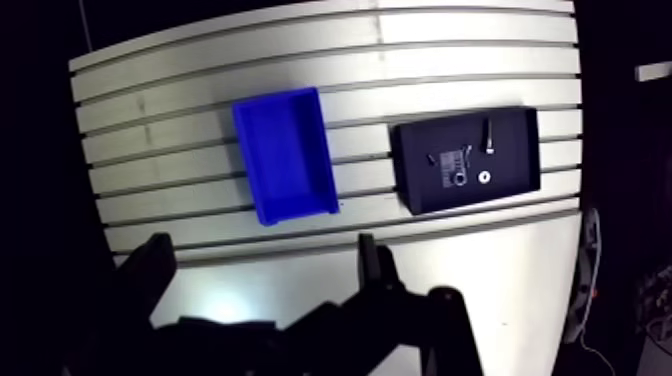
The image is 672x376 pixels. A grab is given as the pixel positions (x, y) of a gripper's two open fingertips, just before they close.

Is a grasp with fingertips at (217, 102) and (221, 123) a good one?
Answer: No

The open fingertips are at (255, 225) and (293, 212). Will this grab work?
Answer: No

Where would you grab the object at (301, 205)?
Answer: [[306, 165], [348, 157]]

